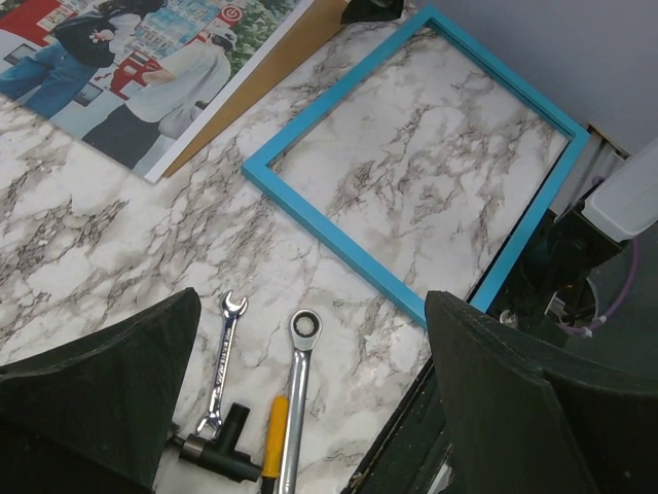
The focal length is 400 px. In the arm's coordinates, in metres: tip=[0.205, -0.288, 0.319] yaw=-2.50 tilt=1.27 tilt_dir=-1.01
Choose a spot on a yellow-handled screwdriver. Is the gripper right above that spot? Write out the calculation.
Yellow-handled screwdriver: pixel (280, 406)
Spot straight below the gripper: (258, 376)
Gap right in the image ~ 0.024 m
Gap up in the image ~ -0.030 m
Image right, in the arm's axes = (cos(yaw), sin(yaw)) = (cos(-2.50), sin(-2.50)) = (-0.801, -0.598)
Image up, in the arm's axes = (-sin(yaw), cos(yaw)) = (0.598, -0.801)
Move = gap right * image right + gap up * image up = 0.024 * (-0.801, -0.598) + (-0.030) * (0.598, -0.801) = (-0.037, 0.010) m
New position = tip + move = (0.205, -0.288) + (-0.037, 0.010) = (0.168, -0.278) m
Length of the move = sqrt((-0.037)**2 + 0.010**2) = 0.038 m
Lined up (within 0.02 m)? 0.038 >= 0.02, so no
